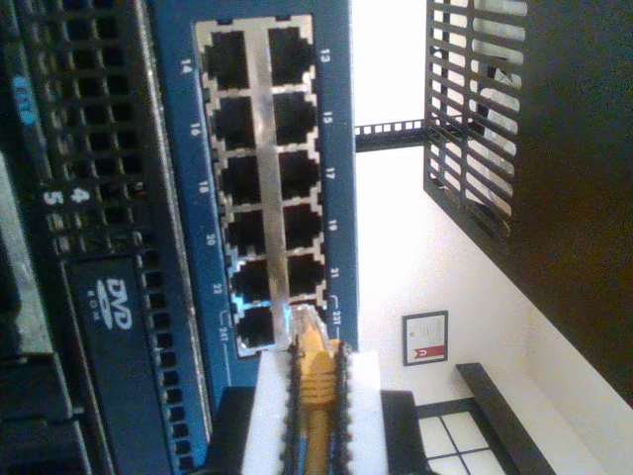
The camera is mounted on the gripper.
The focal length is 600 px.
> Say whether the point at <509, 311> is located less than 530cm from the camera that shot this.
yes
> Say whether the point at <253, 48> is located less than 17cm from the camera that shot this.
yes
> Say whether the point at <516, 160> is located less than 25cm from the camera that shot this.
no
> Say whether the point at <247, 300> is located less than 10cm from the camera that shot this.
no
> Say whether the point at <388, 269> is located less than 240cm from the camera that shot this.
no
